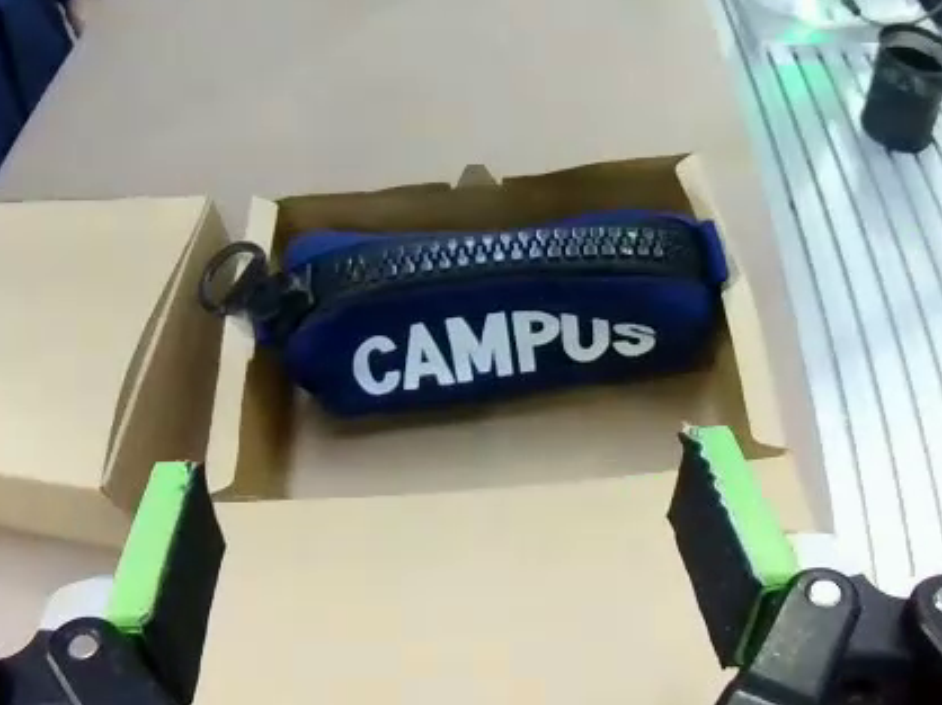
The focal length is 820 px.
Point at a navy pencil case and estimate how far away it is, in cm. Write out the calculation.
Location: (503, 318)
Edge pixels: (255, 329), (718, 297)
Size in pixels = √((718 − 255)² + (329 − 297)²) = 464 px
Physical size ≈ 21.4 cm
Depth = focal length × physical size / size in pixels = 820 × 21.4 / 464 = 37.8 cm
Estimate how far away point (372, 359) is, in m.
0.387
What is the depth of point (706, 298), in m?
0.351
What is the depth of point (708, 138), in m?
0.542
